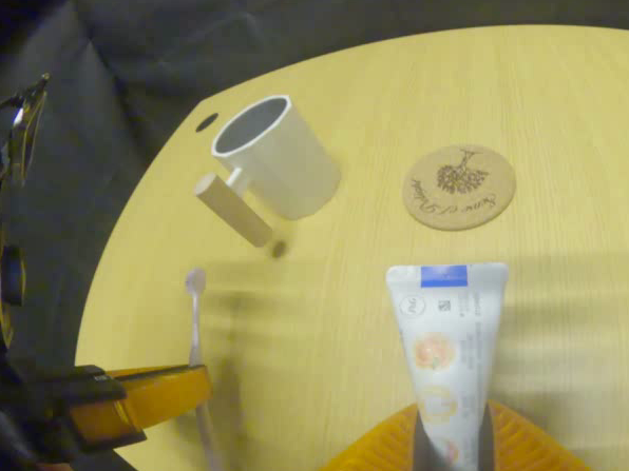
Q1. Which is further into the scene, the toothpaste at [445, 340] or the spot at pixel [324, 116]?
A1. The spot at pixel [324, 116].

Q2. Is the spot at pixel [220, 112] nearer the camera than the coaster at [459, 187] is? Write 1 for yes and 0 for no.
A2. 0

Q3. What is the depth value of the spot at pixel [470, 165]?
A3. 25.4 centimetres.

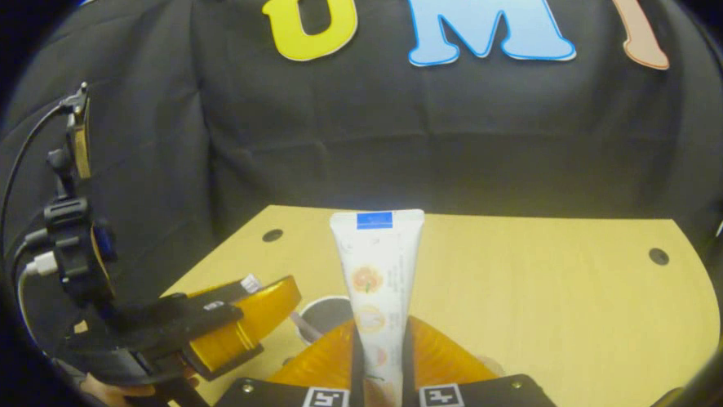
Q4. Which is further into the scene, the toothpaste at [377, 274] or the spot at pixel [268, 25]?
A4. The spot at pixel [268, 25].

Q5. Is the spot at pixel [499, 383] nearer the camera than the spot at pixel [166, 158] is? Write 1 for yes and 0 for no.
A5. 1

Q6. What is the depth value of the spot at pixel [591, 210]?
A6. 42.7 centimetres.

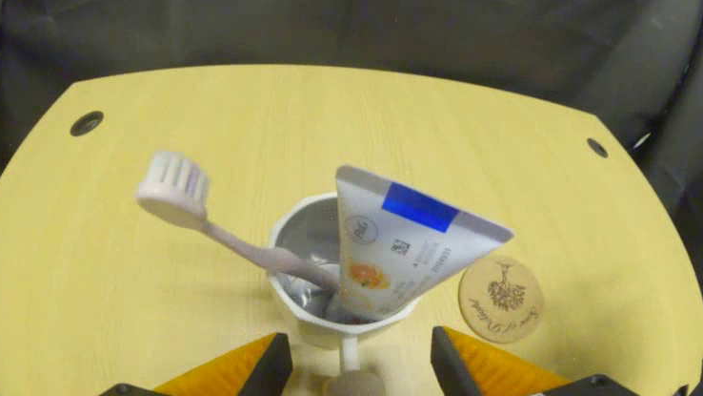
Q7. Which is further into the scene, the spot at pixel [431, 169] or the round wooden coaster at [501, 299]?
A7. The spot at pixel [431, 169].

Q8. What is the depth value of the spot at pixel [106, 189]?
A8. 27.3 centimetres.

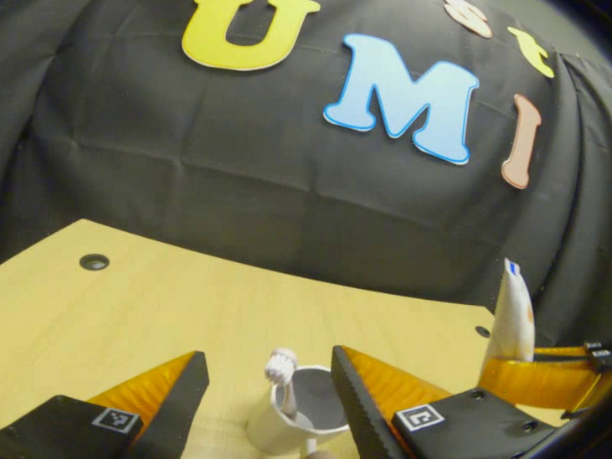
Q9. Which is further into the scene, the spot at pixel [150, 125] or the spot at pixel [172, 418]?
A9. The spot at pixel [150, 125].

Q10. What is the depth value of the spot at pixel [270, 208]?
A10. 62.0 centimetres.

